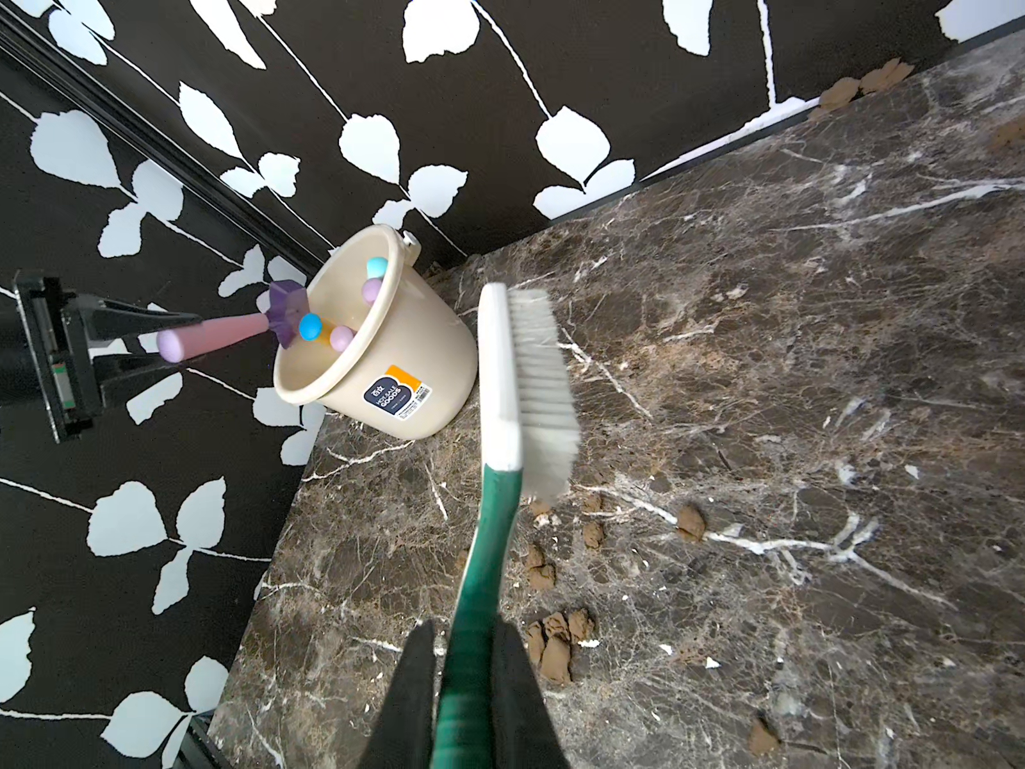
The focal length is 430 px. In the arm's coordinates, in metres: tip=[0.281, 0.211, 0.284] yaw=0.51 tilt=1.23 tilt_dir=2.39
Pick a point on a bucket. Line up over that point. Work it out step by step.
Bucket: at (418, 373)
Where the gripper would land: (754, 713)
Error right in the picture ≈ -0.202 m
Error up in the picture ≈ 0.285 m
Picture right, in the arm's axes = (cos(yaw), sin(yaw)) = (cos(0.51), sin(0.51)) = (0.873, 0.488)
Picture up, in the arm's axes = (-sin(yaw), cos(yaw)) = (-0.488, 0.873)
Move = error right · picture right + error up · picture up = -0.202 · (0.873, 0.488) + 0.285 · (-0.488, 0.873) = (-0.315, 0.150) m
Goal = tip + move = (0.281, 0.211) + (-0.315, 0.150) = (-0.034, 0.361) m
Distance to move = √((-0.315)² + 0.150²) = 0.349 m
Lined up before the move (within 0.02 m)? 0.349 ≥ 0.02, so no
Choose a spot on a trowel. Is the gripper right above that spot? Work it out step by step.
Trowel: at (223, 332)
Where the gripper would land: (754, 713)
Error right in the picture ≈ -0.246 m
Error up in the picture ≈ 0.235 m
Picture right, in the arm's axes = (cos(yaw), sin(yaw)) = (cos(0.51), sin(0.51)) = (0.873, 0.488)
Picture up, in the arm's axes = (-sin(yaw), cos(yaw)) = (-0.488, 0.873)
Move = error right · picture right + error up · picture up = -0.246 · (0.873, 0.488) + 0.235 · (-0.488, 0.873) = (-0.329, 0.085) m
Goal = tip + move = (0.281, 0.211) + (-0.329, 0.085) = (-0.048, 0.296) m
Distance to move = √((-0.329)² + 0.085²) = 0.340 m
Lined up (within 0.02 m)? 0.340 ≥ 0.02, so no
